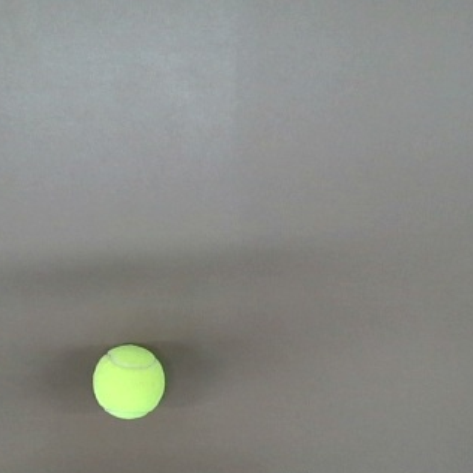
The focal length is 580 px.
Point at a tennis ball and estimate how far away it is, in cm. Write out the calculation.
Pixel: (127, 374)
Edges: (128, 345), (128, 418)
Apparent size = 418 - 345 = 73 px
Real size ~ 6.1 cm
Depth = focal length * real size / apparent size = 580 * 6.1 / 73 = 48.5 cm
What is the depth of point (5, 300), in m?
0.525
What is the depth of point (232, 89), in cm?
48.7
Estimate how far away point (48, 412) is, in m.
0.549
